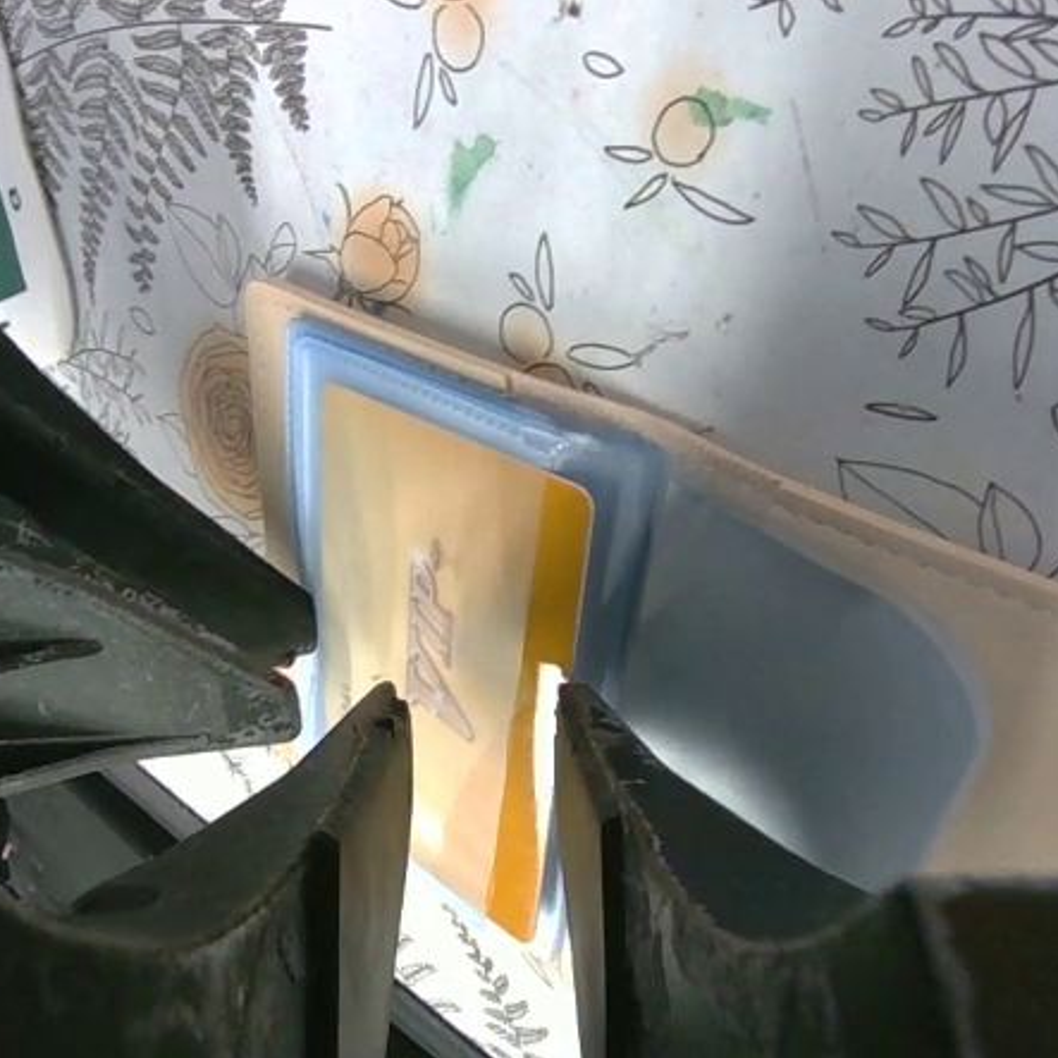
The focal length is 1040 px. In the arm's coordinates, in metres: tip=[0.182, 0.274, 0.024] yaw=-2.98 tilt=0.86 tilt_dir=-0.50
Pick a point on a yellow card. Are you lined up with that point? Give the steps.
Yellow card: at (452, 555)
Where the gripper would land if lowered straight down: (519, 684)
Offset right in the image ≈ -0.012 m
Offset up in the image ≈ 0.017 m
Image right, in the arm's axes = (cos(yaw), sin(yaw)) = (cos(-2.98), sin(-2.98)) = (-0.987, -0.161)
Image up, in the arm's axes = (-sin(yaw), cos(yaw)) = (0.161, -0.987)
Move = offset right * image right + offset up * image up = -0.012 * (-0.987, -0.161) + 0.017 * (0.161, -0.987) = (0.015, -0.015) m
New position = tip + move = (0.182, 0.274) + (0.015, -0.015) = (0.197, 0.259) m
Length of the move = sqrt(0.015^2 + (-0.015)^2) = 0.021 m
Lined up (within 0.02 m)? 0.021 >= 0.02, so no
